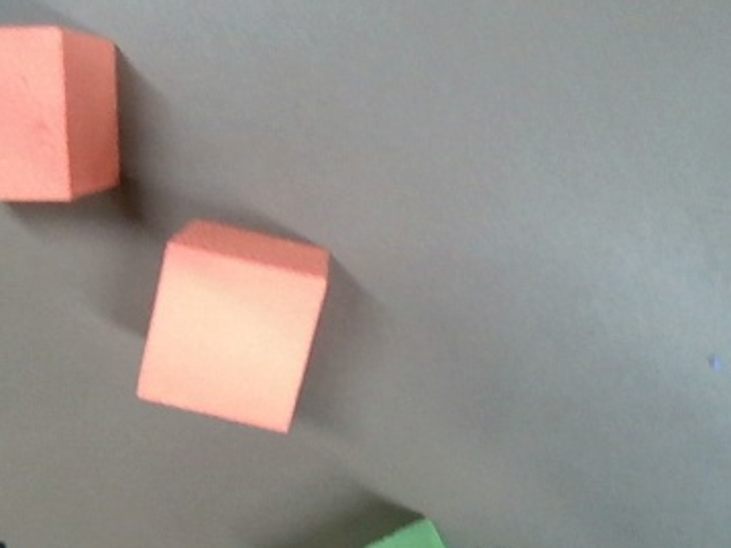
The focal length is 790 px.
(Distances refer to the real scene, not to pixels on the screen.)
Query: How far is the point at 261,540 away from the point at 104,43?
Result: 23.6 cm
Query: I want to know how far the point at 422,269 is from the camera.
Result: 34.8 cm
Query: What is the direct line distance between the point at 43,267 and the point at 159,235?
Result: 5.6 cm
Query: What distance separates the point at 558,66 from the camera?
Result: 33.2 cm
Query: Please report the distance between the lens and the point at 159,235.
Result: 34.1 cm
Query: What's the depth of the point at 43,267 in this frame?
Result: 34.2 cm
